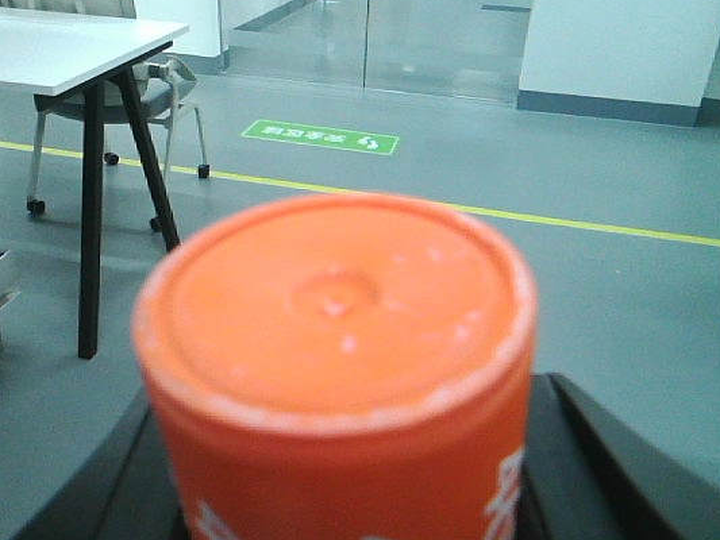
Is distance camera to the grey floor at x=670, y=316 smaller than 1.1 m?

no

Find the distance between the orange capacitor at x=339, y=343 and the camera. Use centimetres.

7.1 cm

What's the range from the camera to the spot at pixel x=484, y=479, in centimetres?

7.1 cm

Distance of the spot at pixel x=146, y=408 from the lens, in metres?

0.107 m

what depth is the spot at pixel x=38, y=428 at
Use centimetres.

156.0 cm

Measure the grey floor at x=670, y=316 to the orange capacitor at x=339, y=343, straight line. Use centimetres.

229.7 cm

